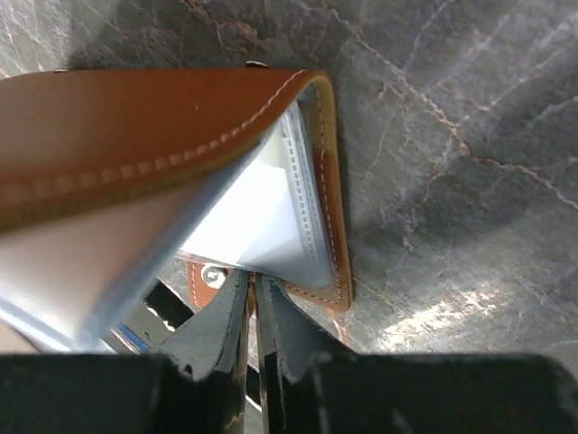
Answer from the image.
Compare the depth of the surface at (238, 167) and the surface at (276, 229); which is closer to the camera? Answer: The surface at (238, 167).
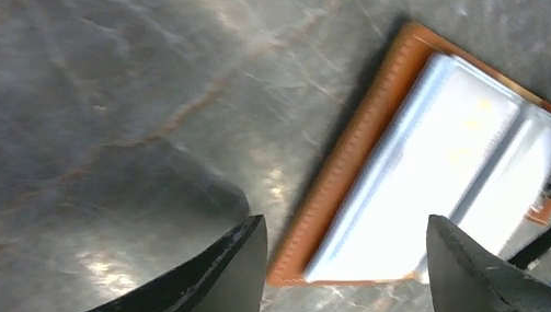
Compare the depth of the surface at (141, 193) and the surface at (333, 300); which is closer to the camera? Answer: The surface at (141, 193).
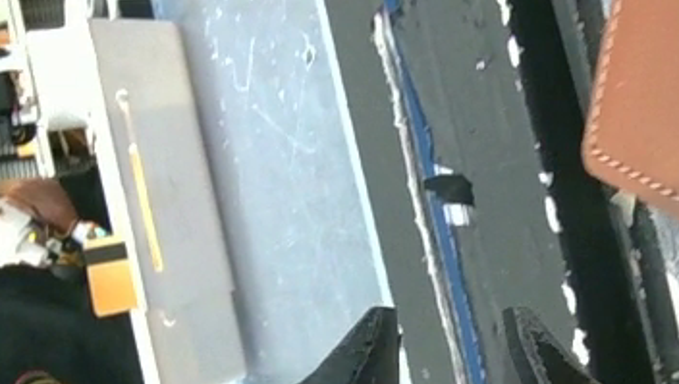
Compare the depth of the surface at (132, 166) and the surface at (670, 321); which is closer to the camera? Answer: The surface at (670, 321).
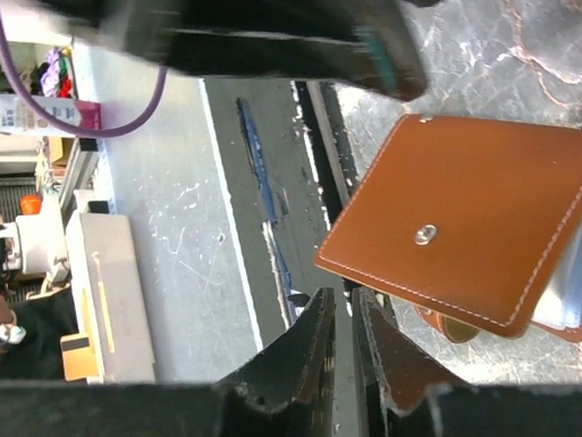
Compare the depth of the surface at (28, 171) and the surface at (329, 11); which is closer to the camera? Answer: The surface at (329, 11).
